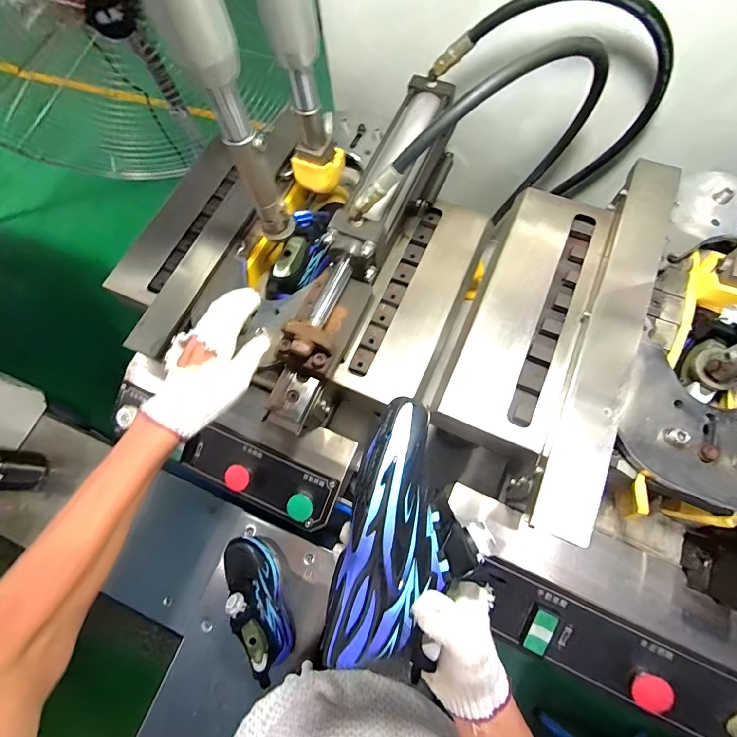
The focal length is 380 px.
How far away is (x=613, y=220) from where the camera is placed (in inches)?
20.21

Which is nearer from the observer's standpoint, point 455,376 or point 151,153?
point 455,376

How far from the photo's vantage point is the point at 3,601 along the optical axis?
0.312 metres

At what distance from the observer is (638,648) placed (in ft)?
1.439

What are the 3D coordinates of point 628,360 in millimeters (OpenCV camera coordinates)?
(295, -9, 433)

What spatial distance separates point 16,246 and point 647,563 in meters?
2.815

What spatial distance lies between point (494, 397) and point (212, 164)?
0.609 meters

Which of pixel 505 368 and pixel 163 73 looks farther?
pixel 163 73

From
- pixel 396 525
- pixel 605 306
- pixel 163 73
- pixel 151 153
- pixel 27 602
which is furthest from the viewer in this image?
pixel 151 153

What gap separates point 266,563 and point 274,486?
21.4 cm

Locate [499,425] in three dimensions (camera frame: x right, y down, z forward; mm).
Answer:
(153, 67, 446)

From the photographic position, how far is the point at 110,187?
1.982 m

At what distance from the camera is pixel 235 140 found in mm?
401

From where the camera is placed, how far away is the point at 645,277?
0.455m

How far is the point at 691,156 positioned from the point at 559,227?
295 mm

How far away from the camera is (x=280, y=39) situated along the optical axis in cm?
40.9

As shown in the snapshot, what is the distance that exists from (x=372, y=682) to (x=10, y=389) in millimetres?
879

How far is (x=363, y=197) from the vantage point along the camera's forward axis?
46.3 centimetres

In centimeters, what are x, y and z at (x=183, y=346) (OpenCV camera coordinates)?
(-20.7, -2.5, 42.7)

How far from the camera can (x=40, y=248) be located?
2033mm

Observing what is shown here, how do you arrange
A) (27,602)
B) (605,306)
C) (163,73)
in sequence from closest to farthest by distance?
(27,602), (605,306), (163,73)

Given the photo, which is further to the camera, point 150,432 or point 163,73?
point 163,73

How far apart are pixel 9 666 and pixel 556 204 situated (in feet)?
2.450
